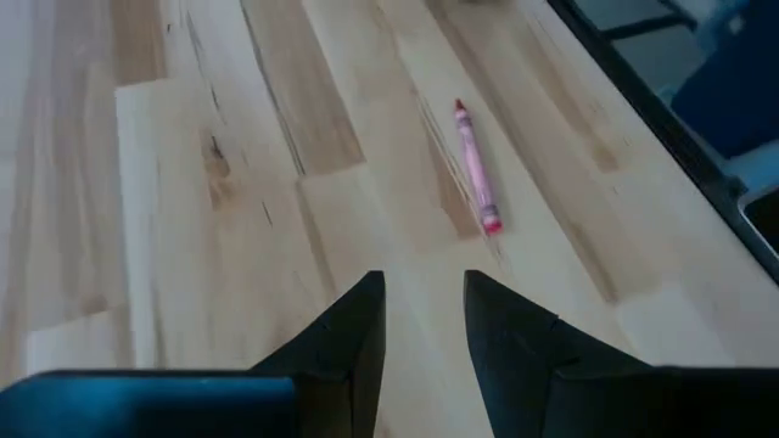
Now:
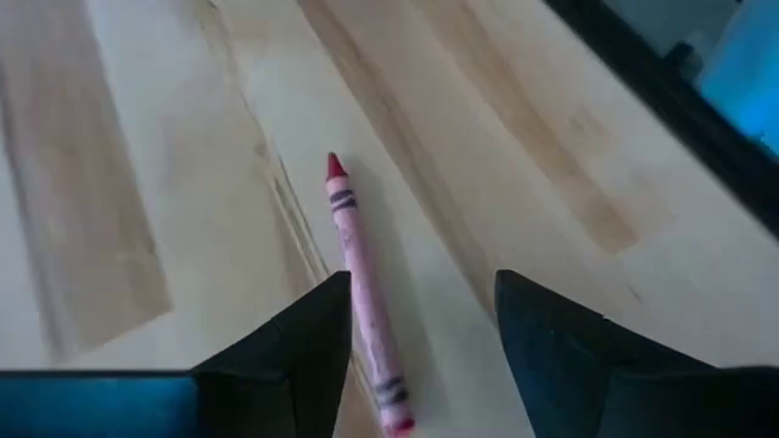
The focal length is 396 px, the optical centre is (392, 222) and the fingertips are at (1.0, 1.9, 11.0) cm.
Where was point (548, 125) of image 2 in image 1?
[576, 106]
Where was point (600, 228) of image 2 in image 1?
[599, 157]
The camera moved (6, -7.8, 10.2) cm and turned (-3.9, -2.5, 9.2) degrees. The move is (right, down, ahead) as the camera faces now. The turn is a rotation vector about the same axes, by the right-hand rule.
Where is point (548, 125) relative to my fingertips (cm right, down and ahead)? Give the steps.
In image 1: (576, 106)
Lens distortion: small
With the camera's turn undone = (576, 106) rotated by (3.9, 2.5, -9.2) degrees = (578, 42)
Disparity in y = 42 - 125 = -83 px
Pixels from centre = 42 - 222 = -180 px
Depth = (focal length * move down - pixels from centre * move ahead) / disparity = (396 * (-7.8) - (-180) * 10.2) / (-83) = (-3088.8 - (-1836)) / (-83) = -1252.8 / (-83) = 15.1 cm
Right of the camera = (x - centre x) * depth / focal length = (548 - 392) * 15.1 / 396 = 5.9 cm
Down from the camera = (y - centre y) * depth / focal length = (125 - 222) * 15.1 / 396 = -3.7 cm
Offset = (right, down, depth) - fingertips = (5.9, -3.7, 15.1) - (1.0, 1.9, 11.0) = (4.9, -5.6, 4.1) cm
Is that point where the fingertips would close? no
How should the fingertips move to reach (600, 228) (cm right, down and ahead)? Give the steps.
In image 1: (599, 157)
Lens distortion: small
With the camera's turn undone = (599, 157) rotated by (3.9, 2.5, -9.2) degrees = (609, 92)
Disparity in y = 92 - 228 = -136 px
Pixels from centre = 92 - 222 = -130 px
Depth = (focal length * move down - pixels from centre * move ahead) / disparity = (396 * (-7.8) - (-130) * 10.2) / (-136) = (-3088.8 - (-1326)) / (-136) = -1762.8 / (-136) = 13.0 cm
Right of the camera = (x - centre x) * depth / focal length = (600 - 392) * 13.0 / 396 = 6.8 cm
Down from the camera = (y - centre y) * depth / focal length = (228 - 222) * 13.0 / 396 = 0.2 cm
Offset = (right, down, depth) - fingertips = (6.8, 0.2, 13.0) - (1.0, 1.9, 11.0) = (5.8, -1.7, 2.0) cm
Is that point where the fingertips would close? no
